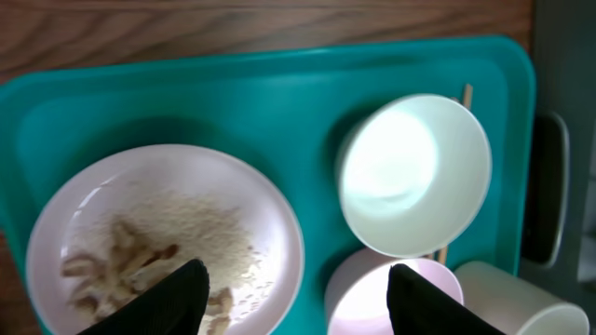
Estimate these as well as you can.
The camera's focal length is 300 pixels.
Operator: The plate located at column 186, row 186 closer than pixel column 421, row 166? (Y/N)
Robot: Y
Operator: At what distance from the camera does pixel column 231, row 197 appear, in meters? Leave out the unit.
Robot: 0.227
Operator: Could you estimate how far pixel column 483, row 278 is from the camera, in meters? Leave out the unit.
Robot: 0.279
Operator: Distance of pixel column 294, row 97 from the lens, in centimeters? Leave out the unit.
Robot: 22.9
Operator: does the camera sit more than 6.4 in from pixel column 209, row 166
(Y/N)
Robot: Y
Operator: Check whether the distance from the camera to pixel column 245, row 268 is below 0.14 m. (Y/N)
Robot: N
